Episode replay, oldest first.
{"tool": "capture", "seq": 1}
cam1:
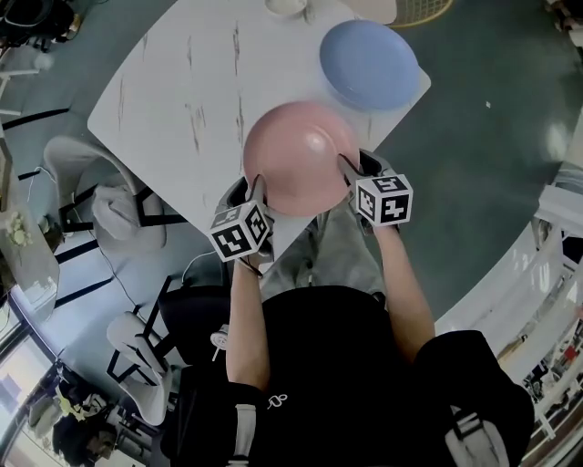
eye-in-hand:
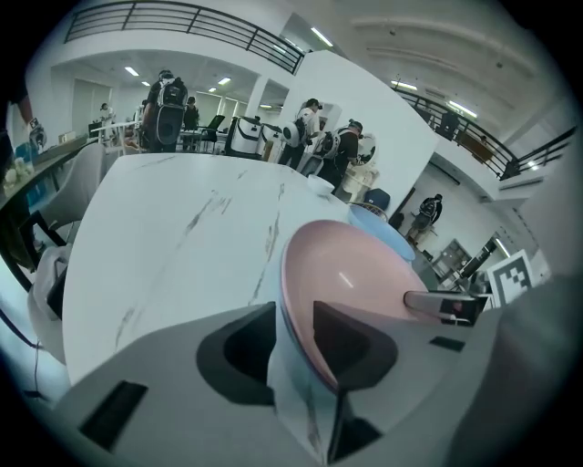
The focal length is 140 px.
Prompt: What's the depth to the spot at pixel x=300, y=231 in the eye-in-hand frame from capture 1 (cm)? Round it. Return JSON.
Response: {"result_cm": 14}

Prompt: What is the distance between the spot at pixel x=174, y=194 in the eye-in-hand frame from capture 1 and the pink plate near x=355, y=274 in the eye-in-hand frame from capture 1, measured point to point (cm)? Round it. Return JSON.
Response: {"result_cm": 30}

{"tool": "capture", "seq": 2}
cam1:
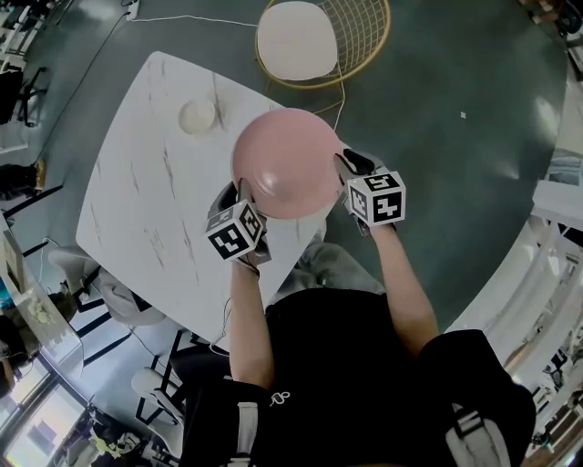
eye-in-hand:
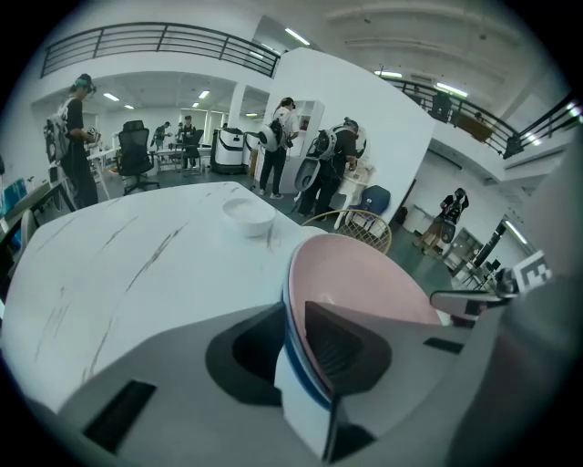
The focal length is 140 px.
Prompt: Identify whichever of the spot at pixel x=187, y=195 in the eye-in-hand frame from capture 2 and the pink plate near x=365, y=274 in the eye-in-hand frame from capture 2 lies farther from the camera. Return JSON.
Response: {"result": "spot at pixel x=187, y=195 in the eye-in-hand frame from capture 2"}

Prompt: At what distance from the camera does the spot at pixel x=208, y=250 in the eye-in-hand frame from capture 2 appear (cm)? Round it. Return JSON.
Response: {"result_cm": 19}

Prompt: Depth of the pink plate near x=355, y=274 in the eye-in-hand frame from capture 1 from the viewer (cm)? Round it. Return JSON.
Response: {"result_cm": 16}

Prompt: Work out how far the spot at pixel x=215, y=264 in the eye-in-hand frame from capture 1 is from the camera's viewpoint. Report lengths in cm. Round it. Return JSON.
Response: {"result_cm": 13}

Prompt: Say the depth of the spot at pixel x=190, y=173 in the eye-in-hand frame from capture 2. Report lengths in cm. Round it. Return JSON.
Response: {"result_cm": 245}

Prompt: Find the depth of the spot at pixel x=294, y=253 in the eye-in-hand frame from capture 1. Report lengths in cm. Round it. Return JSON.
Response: {"result_cm": 14}

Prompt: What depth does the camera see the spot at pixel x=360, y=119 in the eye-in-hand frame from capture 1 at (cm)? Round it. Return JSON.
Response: {"result_cm": 186}

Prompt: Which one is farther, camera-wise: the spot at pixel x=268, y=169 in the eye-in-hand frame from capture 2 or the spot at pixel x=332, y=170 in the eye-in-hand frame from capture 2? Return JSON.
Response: {"result": "spot at pixel x=268, y=169 in the eye-in-hand frame from capture 2"}

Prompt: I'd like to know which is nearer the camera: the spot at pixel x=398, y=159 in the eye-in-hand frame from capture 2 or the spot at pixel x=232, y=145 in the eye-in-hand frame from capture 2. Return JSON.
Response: {"result": "spot at pixel x=398, y=159 in the eye-in-hand frame from capture 2"}

